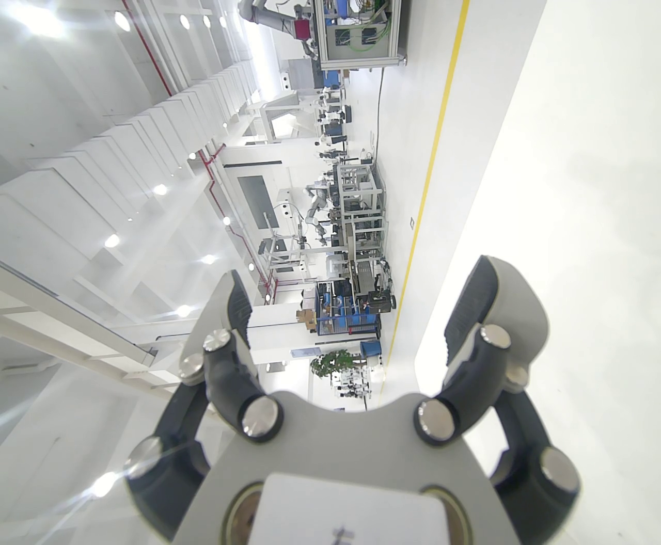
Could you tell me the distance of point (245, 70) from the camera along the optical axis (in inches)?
228.25

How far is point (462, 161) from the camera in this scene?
1.647 meters

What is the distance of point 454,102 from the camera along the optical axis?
1681 mm

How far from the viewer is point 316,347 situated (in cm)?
565.3

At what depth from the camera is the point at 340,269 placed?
4824mm

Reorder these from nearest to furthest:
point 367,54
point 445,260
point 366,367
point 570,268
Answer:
point 570,268 < point 445,260 < point 367,54 < point 366,367

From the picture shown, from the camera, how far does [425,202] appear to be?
234.6 cm

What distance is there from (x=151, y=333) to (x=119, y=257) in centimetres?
176.2

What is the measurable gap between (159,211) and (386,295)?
4906 mm

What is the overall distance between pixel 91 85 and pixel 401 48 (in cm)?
457.2

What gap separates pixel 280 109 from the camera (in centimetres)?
581.1

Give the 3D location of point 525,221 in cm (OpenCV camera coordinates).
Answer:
(23.1, -4.4, 30.3)

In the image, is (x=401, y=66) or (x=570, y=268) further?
(x=401, y=66)

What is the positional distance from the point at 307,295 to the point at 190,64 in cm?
568.4

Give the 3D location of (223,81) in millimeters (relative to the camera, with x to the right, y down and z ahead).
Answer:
(-2864, -3916, 5181)

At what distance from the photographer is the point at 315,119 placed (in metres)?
6.218

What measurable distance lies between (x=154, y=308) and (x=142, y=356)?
918 mm

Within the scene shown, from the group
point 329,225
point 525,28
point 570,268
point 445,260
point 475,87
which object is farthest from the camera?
point 329,225

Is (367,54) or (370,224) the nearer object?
(367,54)

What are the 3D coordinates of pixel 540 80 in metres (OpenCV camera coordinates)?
(0.226, -0.208, 0.273)

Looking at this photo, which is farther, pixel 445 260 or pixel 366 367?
pixel 366 367

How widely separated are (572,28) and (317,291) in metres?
5.789

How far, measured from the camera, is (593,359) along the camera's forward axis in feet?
0.790
